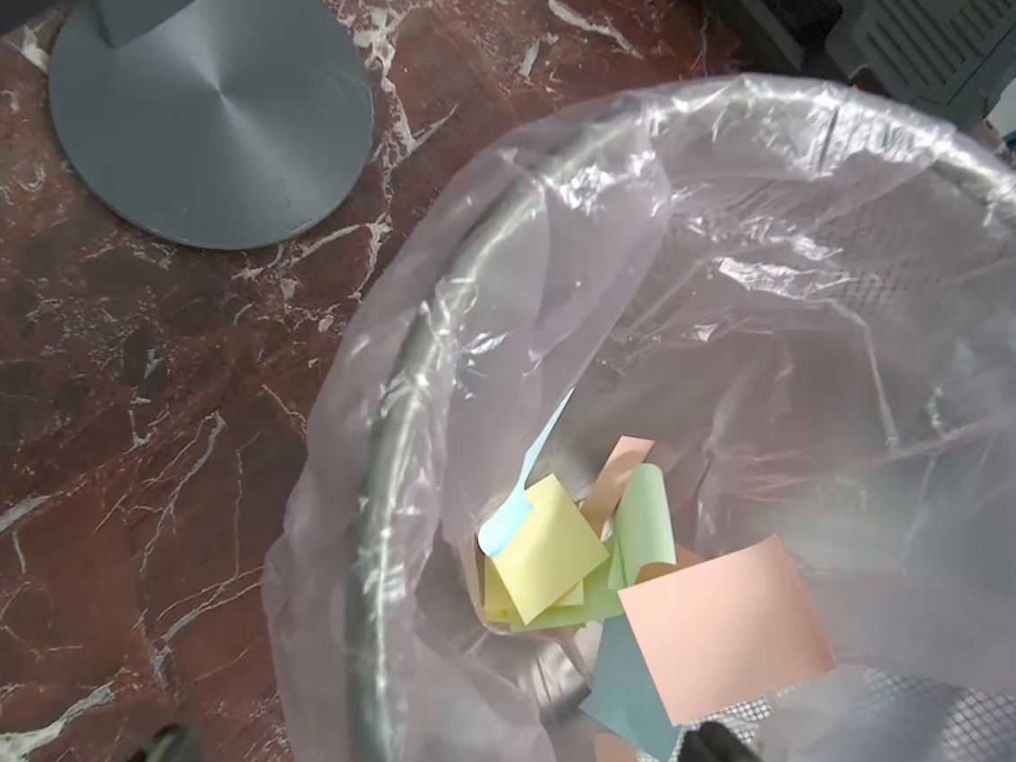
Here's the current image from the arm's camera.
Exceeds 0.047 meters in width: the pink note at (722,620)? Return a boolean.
true
